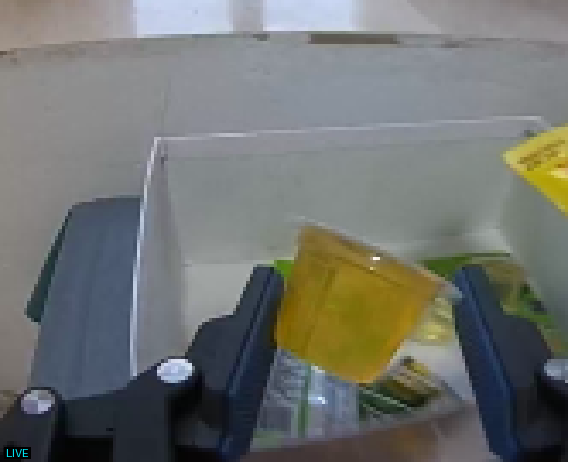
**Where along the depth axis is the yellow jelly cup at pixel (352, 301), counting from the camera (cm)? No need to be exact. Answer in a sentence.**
Its depth is about 11 centimeters.

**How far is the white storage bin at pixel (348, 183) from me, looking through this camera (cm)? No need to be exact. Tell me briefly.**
Roughly 35 centimeters.

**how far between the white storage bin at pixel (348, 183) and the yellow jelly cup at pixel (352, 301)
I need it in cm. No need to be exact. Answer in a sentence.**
It's about 24 centimeters.

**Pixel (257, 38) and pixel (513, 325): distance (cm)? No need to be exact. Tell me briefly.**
roughly 39 centimeters

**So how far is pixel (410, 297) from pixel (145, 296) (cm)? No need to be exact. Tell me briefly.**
Estimated: 16 centimeters.

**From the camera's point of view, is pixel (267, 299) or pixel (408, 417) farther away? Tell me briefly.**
Farther: pixel (408, 417)

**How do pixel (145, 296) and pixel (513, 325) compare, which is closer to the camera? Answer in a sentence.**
Pixel (513, 325) is closest.

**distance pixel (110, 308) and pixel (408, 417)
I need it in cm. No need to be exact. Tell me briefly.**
Straight line: 26 centimeters.

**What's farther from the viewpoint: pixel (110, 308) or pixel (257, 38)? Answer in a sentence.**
Pixel (257, 38) is the more distant one.

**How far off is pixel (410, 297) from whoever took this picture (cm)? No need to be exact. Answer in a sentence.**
It's 11 centimeters away.

